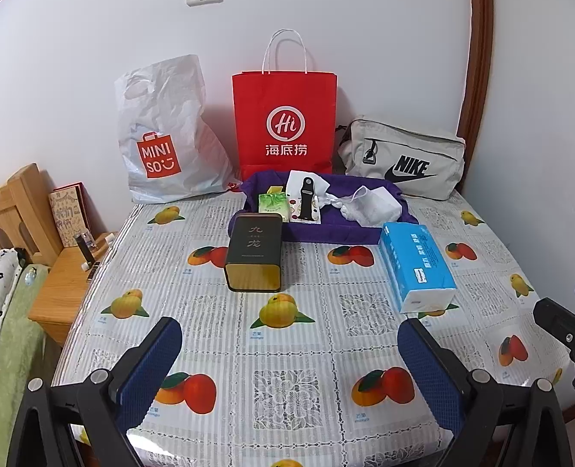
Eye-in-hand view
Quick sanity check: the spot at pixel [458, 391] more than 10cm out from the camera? No.
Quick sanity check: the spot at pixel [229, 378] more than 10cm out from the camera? Yes.
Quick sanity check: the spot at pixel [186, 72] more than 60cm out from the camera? No.
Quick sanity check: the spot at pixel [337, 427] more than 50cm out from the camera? No.
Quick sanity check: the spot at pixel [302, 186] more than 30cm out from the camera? Yes.
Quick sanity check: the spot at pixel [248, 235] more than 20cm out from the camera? Yes.
